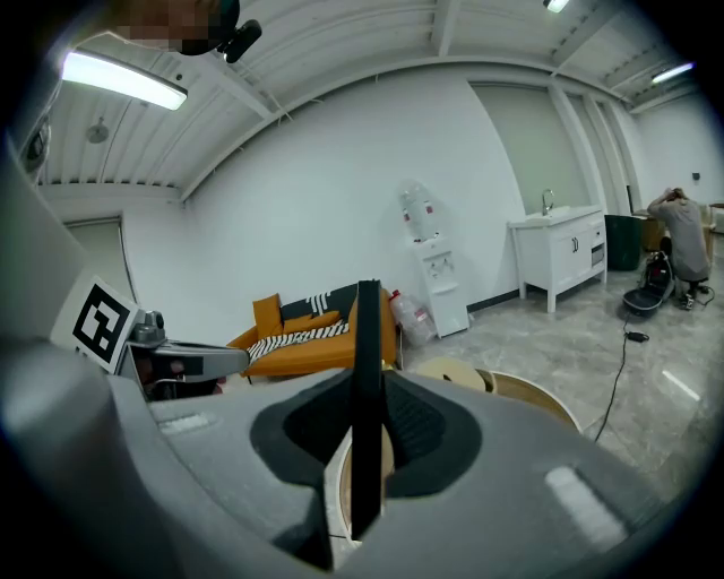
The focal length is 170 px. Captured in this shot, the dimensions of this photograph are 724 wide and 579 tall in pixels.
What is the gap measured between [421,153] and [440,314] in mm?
1467

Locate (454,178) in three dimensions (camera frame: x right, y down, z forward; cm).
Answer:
(79.0, -97.1, 132.4)

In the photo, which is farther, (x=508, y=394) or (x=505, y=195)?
(x=505, y=195)

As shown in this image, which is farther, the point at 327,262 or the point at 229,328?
the point at 229,328

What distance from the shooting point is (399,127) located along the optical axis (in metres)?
1.264

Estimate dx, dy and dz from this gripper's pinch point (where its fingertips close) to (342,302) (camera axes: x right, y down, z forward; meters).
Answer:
(-0.249, 0.131, 1.597)

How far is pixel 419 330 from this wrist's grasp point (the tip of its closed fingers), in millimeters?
1382

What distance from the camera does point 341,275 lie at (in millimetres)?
1720

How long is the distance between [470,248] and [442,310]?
0.662 metres

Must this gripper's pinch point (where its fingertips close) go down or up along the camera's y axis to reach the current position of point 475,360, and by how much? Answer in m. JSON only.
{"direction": "down", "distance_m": 0.484}

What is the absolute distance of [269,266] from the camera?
71.79 inches

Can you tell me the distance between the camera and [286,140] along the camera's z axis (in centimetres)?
143.5

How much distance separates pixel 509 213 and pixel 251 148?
2.932m

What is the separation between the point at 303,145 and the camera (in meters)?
1.430

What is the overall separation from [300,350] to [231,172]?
7.624 feet

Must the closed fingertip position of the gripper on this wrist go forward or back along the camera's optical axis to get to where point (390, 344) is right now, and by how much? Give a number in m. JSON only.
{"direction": "forward", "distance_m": 1.081}

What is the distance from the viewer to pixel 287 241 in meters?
1.714

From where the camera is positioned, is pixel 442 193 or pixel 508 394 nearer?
pixel 508 394

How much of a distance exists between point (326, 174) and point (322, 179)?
5.5 centimetres

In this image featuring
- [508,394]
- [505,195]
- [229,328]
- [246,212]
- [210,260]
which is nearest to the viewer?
[508,394]

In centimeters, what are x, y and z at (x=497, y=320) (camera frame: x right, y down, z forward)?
(117.6, 33.2, 132.5)

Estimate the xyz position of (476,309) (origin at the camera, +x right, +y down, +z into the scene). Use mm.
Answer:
(1138, 263, 1605)

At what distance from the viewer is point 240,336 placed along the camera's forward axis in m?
1.626

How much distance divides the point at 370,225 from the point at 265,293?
1.491 m

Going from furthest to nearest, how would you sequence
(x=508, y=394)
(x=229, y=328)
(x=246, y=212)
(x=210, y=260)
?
(x=229, y=328) → (x=210, y=260) → (x=246, y=212) → (x=508, y=394)

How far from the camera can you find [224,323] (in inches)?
86.12

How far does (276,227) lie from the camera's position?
5.561ft
